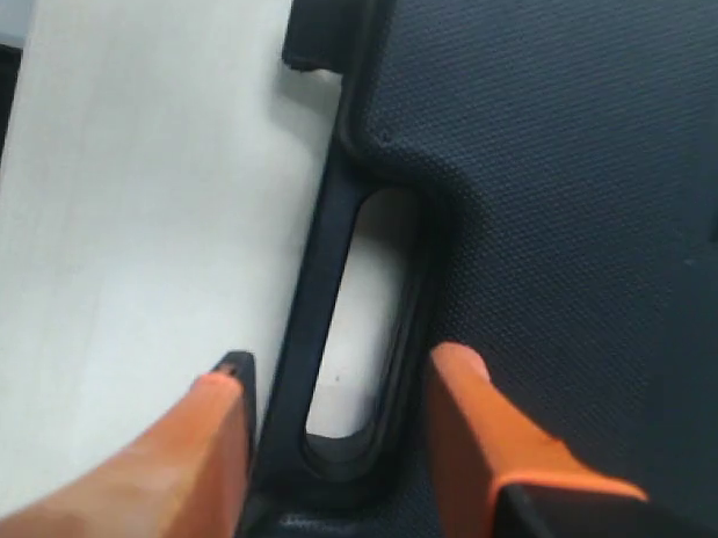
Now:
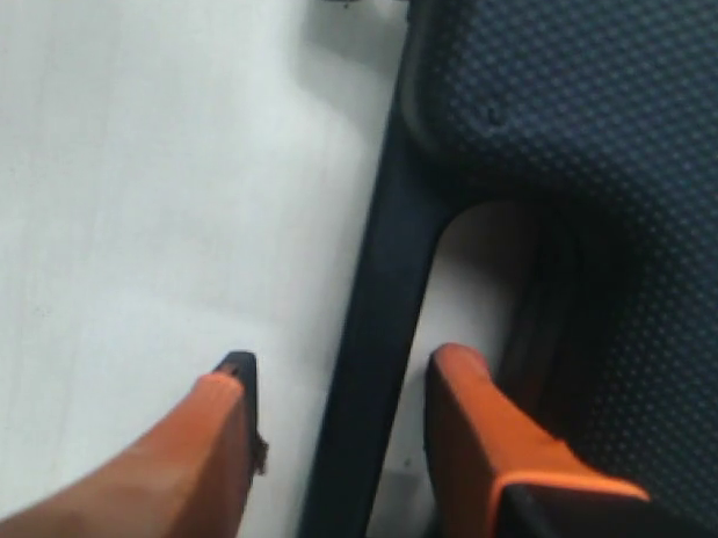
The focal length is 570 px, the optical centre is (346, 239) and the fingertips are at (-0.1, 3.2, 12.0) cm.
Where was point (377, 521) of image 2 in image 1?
[315, 419]
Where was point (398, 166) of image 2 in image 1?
[335, 168]
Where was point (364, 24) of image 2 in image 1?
[314, 86]
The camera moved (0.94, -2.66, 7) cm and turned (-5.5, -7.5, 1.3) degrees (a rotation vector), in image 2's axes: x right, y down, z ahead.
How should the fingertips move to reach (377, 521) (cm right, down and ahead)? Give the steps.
Same point in image 1: (315, 419)
Lens distortion: small
Without the rotation = (315, 419) rotated by (5.5, 7.5, -1.3) degrees = (393, 360)
Shift in y = 360 − 521 = -161 px
Pixels from centre = 360 − 239 = 121 px
Depth = (focal length × move down − pixels from centre × move ahead) ÷ shift = (570 × (-2.66) − 121 × 7) ÷ (-161) = (-1516.2 − 847) ÷ (-161) = -2363.2 ÷ (-161) = 14.7 cm
Right of the camera = (x − centre x) × depth ÷ focal length = (377 − 346) × 14.7 ÷ 570 = 0.8 cm
Down from the camera = (y − centre y) × depth ÷ focal length = (521 − 239) × 14.7 ÷ 570 = 7.3 cm
From the fingertips = (right, down, depth) − fingertips = (0.8, 7.3, 14.7) − (-0.1, 3.2, 12.0) = (0.9, 4.1, 2.7) cm
If I closed now, would that point be between the fingertips? no
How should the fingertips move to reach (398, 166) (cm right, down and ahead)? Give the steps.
Same point in image 1: (335, 168)
Lens distortion: small
Without the rotation = (335, 168) rotated by (5.5, 7.5, -1.3) degrees = (408, 110)
Shift in y = 110 − 166 = -56 px
Pixels from centre = 110 − 239 = -129 px
Depth = (focal length × move down − pixels from centre × move ahead) ÷ shift = (570 × (-2.66) − (-129) × 7) ÷ (-56) = (-1516.2 − (-903)) ÷ (-56) = -613.2 ÷ (-56) = 11.0 cm
Right of the camera = (x − centre x) × depth ÷ focal length = (398 − 346) × 11.0 ÷ 570 = 1.0 cm
Down from the camera = (y − centre y) × depth ÷ focal length = (166 − 239) × 11.0 ÷ 570 = -1.4 cm
From the fingertips = (right, down, depth) − fingertips = (1.0, -1.4, 11.0) − (-0.1, 3.2, 12.0) = (1.1, -4.6, -1.0) cm
If I closed now, would that point be between the fingertips? no
